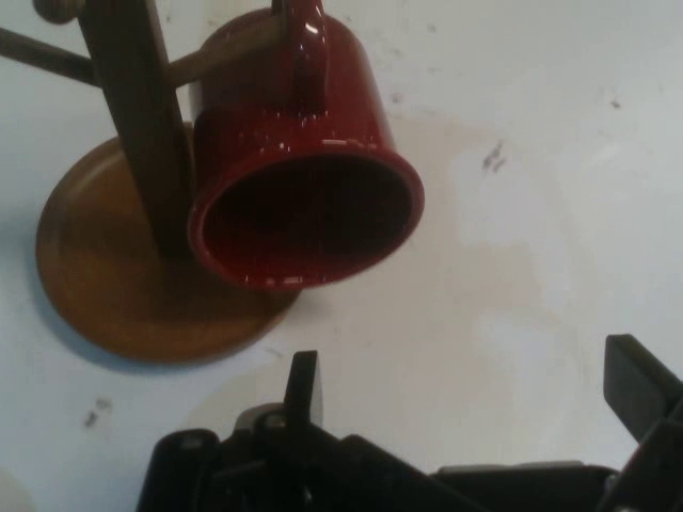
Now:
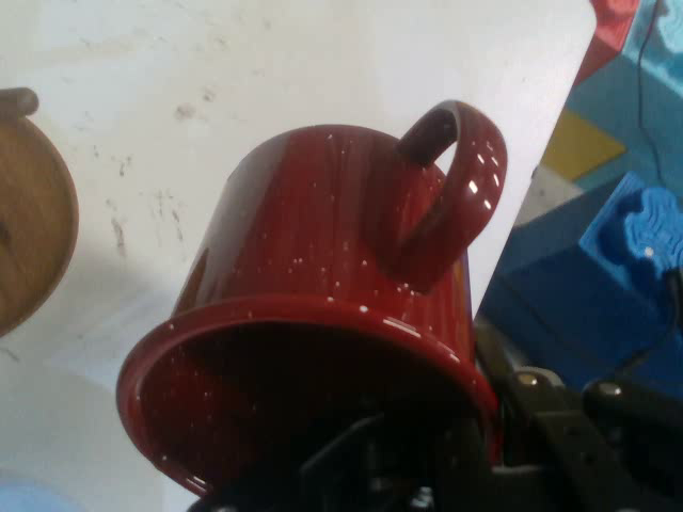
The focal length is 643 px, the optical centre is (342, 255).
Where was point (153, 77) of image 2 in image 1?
hidden
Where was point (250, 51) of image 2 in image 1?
[423, 54]
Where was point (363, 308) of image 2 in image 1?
moved
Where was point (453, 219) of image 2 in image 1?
moved
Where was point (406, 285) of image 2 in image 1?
moved
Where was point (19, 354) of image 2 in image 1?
[281, 351]
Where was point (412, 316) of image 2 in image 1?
moved
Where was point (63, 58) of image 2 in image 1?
hidden
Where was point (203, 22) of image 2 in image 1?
[375, 40]
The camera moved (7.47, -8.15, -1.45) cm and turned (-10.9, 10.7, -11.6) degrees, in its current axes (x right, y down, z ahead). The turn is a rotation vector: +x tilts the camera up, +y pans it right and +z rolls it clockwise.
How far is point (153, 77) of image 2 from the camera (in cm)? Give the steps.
In image 1: hidden, so can't triangulate
Estimated depth ≈ 42.0 cm
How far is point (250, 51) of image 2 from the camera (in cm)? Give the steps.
In image 1: (423, 54)
Lens distortion: small
With the camera's turn undone = (423, 54) rotated by (10.9, -10.7, 11.6) degrees = (359, -76)
Parallax in y = -76 - 51 = -127 px
Pixels from centre = -76 - 255 = -331 px
Depth = (focal length · move down - pixels from centre · move ahead) / parallax = (643 · (-8.15) - (-331) · (-1.45)) / (-127) = (-5240.45 - 479.95) / (-127) = -5720.4 / (-127) = 45.0 cm
